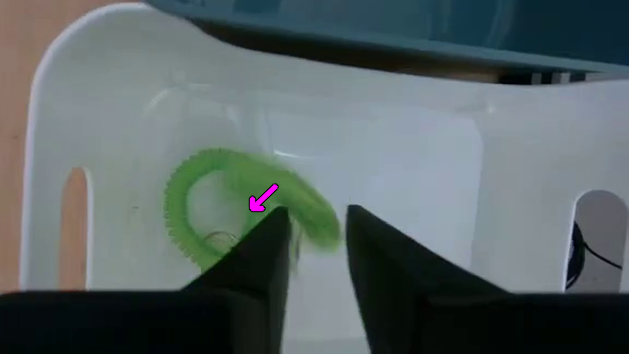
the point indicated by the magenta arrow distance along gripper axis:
1.8 inches
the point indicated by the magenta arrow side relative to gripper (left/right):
left
